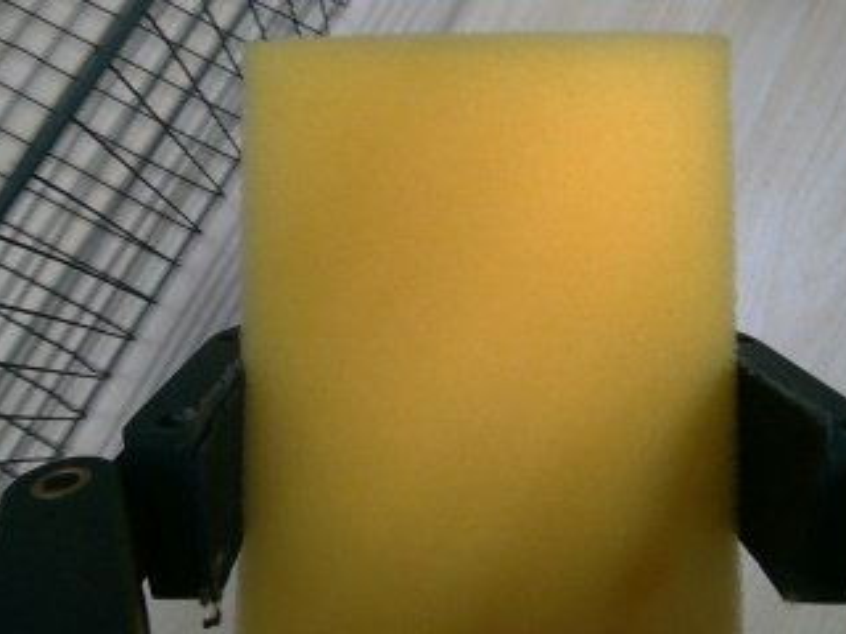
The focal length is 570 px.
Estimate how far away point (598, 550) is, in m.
0.072
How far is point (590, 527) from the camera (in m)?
0.072
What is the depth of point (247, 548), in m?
0.077
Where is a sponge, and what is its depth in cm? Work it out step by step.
Position in the image: (487, 328)
Edge pixels: (244, 334), (733, 334)
Apparent size = 733 - 244 = 489 px
Physical size ≈ 6.4 cm
Distance = focal length × physical size / apparent size = 570 × 6.4 / 489 = 7.5 cm
